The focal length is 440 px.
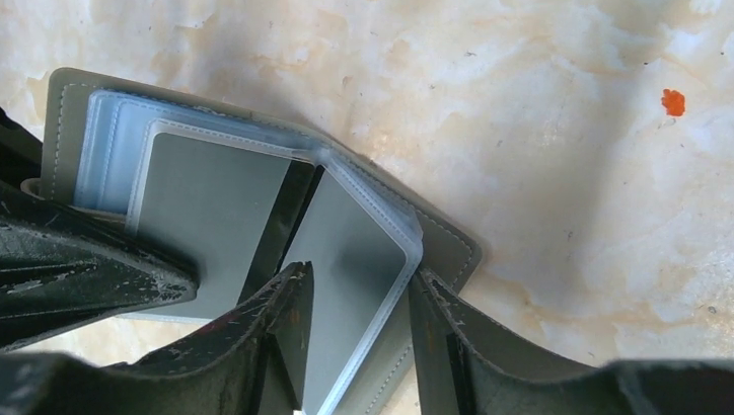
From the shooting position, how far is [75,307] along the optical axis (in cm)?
14.8

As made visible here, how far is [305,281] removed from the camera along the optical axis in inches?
5.20

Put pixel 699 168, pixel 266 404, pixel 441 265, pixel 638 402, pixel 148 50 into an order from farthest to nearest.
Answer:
pixel 148 50 > pixel 441 265 > pixel 699 168 > pixel 266 404 > pixel 638 402

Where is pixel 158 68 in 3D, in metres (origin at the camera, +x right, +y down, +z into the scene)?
(-0.100, -0.067, 0.211)

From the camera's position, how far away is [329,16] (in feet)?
0.52

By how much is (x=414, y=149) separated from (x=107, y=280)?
0.11m

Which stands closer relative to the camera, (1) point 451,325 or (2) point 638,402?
(2) point 638,402

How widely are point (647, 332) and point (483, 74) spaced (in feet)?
0.29

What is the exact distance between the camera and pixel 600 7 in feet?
0.38

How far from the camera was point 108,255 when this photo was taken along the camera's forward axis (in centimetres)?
14.0

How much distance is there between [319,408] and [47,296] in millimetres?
103

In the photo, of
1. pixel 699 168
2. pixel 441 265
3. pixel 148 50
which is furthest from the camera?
pixel 148 50

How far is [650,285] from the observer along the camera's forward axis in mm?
119

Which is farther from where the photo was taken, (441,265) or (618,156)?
(441,265)

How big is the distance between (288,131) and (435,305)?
3.49 inches

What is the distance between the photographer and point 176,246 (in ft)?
0.52

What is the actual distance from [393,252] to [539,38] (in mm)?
76

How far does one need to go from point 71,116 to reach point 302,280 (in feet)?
0.28

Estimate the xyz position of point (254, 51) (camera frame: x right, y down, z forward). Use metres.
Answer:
(-0.045, -0.064, 0.178)

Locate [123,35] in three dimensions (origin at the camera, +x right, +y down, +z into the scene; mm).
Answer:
(-124, -87, 221)

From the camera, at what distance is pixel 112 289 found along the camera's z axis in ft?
0.49

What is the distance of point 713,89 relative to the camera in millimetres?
106

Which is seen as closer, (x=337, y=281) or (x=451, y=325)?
(x=451, y=325)
